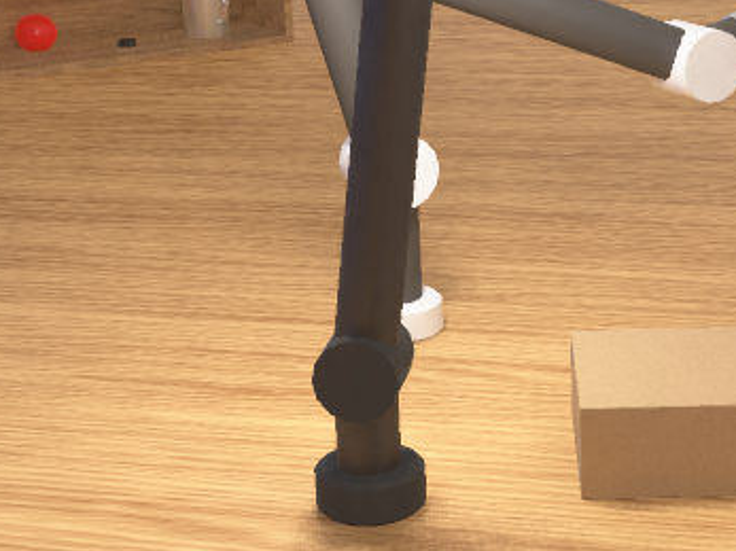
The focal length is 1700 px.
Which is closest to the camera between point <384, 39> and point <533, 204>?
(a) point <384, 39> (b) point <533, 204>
(a) point <384, 39>
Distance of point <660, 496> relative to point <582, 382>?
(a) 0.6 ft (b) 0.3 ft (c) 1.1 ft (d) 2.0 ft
(b) 0.3 ft
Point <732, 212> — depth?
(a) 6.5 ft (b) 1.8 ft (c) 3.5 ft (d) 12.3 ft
(a) 6.5 ft
